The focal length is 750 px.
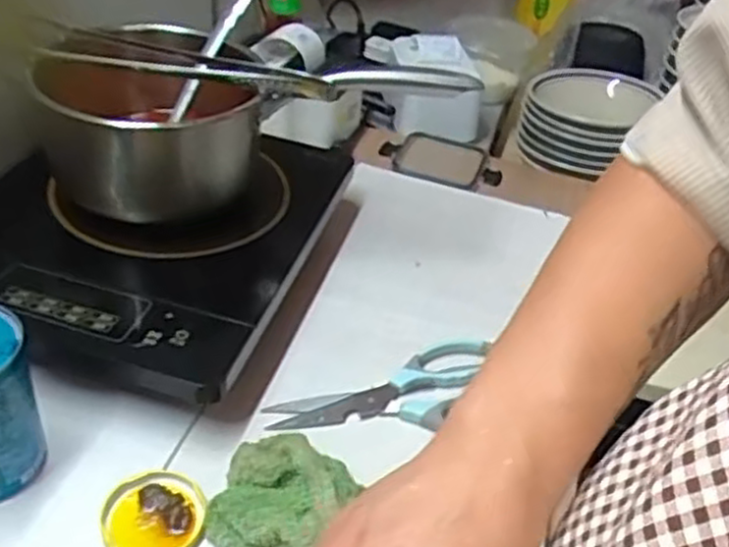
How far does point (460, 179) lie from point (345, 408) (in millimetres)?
398

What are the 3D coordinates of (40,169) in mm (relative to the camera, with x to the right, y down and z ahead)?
(-294, -94, 679)

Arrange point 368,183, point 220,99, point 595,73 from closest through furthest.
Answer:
point 220,99, point 368,183, point 595,73

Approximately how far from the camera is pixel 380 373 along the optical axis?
620 millimetres

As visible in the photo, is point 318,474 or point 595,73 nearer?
point 318,474

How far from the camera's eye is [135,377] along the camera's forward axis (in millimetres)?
532

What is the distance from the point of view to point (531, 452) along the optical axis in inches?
11.97

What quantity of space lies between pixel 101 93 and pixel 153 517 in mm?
400

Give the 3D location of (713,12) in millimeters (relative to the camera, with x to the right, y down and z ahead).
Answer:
(158, -119, 338)

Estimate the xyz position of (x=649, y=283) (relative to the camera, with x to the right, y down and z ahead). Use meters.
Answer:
(0.130, 0.004, 0.338)

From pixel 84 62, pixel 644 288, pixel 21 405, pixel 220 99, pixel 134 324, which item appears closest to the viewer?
pixel 644 288

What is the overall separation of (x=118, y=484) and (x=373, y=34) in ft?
2.586

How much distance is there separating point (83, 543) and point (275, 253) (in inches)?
13.08

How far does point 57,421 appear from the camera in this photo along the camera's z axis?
0.536 metres

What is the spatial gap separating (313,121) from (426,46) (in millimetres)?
196

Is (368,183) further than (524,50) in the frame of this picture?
No

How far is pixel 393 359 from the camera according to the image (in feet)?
2.085

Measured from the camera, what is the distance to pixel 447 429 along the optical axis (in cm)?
32.3

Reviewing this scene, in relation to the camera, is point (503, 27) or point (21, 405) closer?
point (21, 405)

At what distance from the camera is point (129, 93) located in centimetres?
70.4

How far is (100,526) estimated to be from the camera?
0.482 m

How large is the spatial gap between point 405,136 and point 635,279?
0.644 m

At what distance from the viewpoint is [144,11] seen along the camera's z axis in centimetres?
127.1
